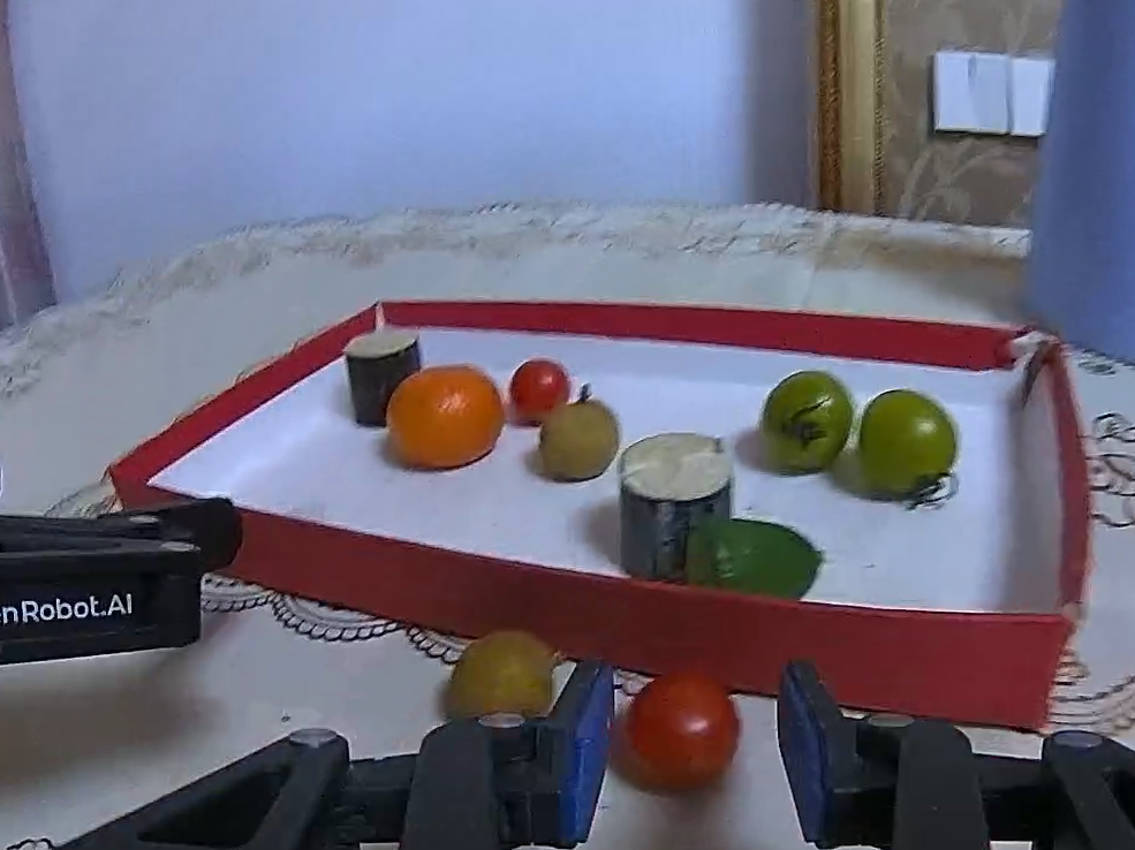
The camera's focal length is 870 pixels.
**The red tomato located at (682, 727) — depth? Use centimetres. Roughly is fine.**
18 centimetres.

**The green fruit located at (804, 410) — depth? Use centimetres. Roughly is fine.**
29 centimetres.

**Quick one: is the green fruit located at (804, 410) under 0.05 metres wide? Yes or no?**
yes

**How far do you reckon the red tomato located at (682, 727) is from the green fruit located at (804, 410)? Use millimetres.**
That's roughly 141 millimetres.

